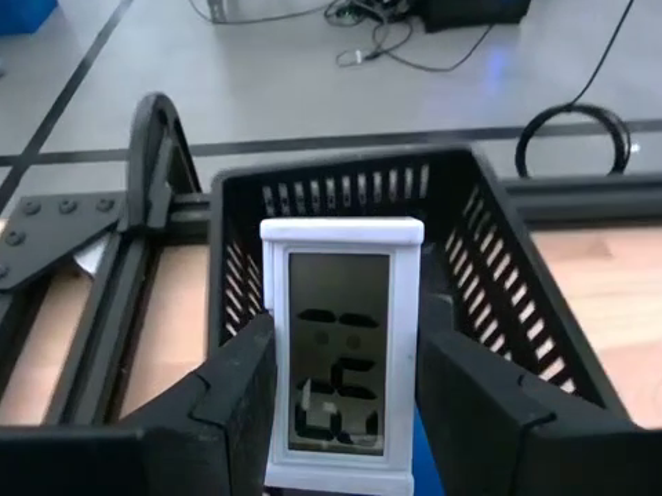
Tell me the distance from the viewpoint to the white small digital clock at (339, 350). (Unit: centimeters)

10.3 centimeters.

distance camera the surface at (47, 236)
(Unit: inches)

8.1 inches.

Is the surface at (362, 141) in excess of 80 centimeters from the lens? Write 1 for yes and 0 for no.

1

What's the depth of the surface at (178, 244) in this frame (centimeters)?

23.1 centimeters.

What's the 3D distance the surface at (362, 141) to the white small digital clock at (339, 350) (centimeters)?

159.1 centimeters.

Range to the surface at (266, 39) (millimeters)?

2146 millimeters.

